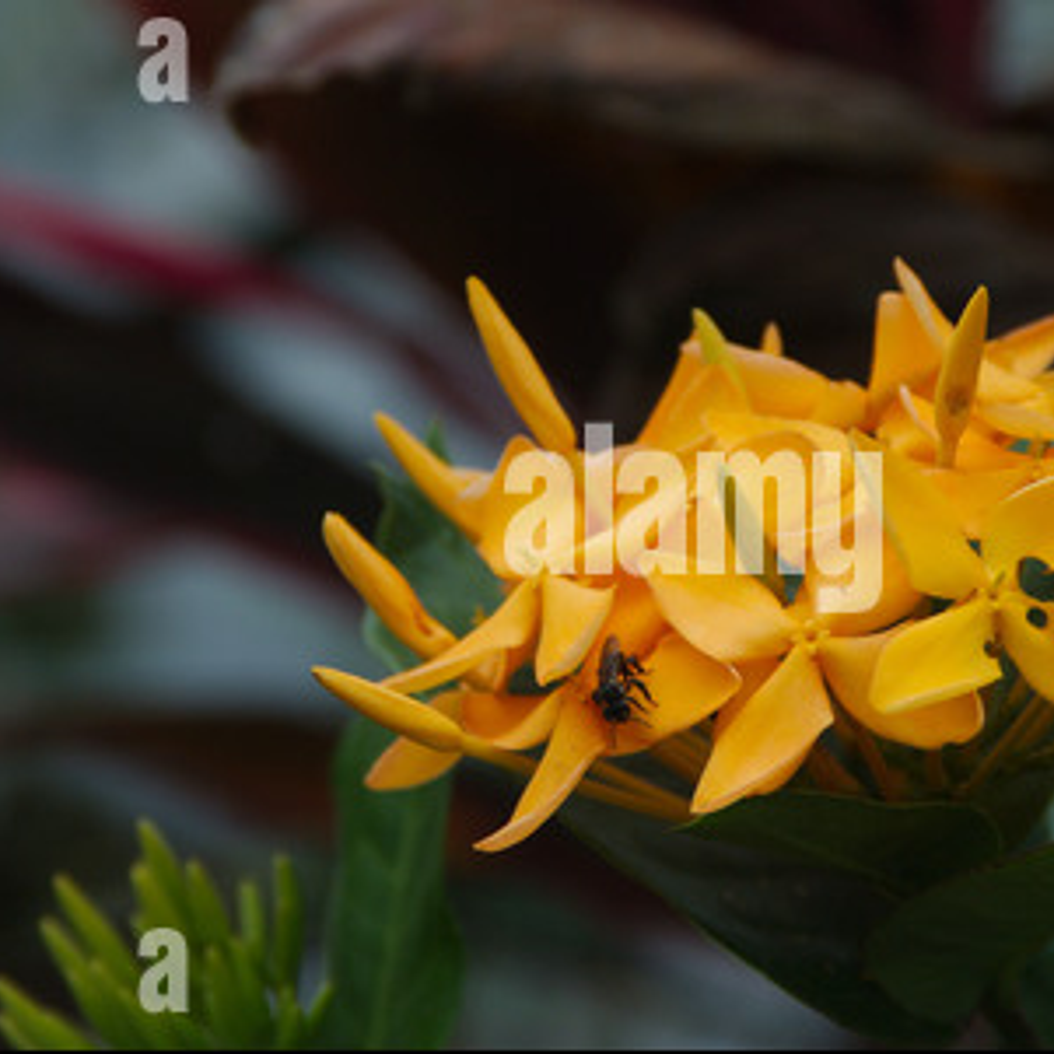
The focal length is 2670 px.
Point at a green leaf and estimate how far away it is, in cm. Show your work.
Location: (397, 824)
Edges: (383, 1041), (432, 439)
Size in the image = √((432 − 383)² + (1041 − 439)²) = 604 px
True size ≈ 7.2 cm
Distance = focal length × true size ÷ size in the image = 2670 × 7.2 ÷ 604 = 31.8 cm
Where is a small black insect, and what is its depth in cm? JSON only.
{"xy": [621, 684], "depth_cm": 24.7}
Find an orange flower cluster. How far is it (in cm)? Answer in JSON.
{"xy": [779, 611], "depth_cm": 24.3}
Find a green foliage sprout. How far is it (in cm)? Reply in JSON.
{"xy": [215, 964], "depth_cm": 29.4}
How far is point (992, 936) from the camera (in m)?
0.264
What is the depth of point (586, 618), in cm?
24.5
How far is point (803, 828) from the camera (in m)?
0.254
